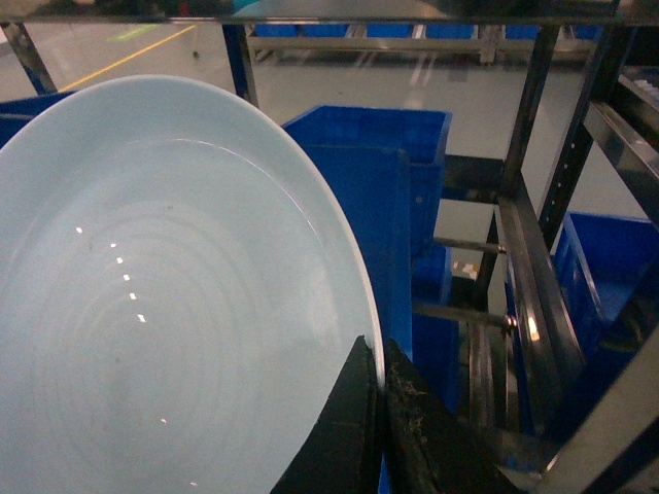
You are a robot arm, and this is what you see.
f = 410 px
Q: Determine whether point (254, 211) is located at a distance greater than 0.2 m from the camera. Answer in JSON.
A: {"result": false}
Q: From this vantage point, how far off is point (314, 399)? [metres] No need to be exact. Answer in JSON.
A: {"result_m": 0.11}
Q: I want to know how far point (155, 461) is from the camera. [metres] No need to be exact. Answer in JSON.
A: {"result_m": 0.12}
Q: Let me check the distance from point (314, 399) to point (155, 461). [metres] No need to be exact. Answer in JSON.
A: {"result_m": 0.06}
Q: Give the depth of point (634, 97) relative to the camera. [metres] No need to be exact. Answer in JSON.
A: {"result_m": 0.72}
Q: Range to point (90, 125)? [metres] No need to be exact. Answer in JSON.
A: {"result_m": 0.13}
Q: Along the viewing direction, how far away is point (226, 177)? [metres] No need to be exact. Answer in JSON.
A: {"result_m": 0.13}
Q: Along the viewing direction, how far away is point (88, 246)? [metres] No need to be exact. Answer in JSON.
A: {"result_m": 0.14}
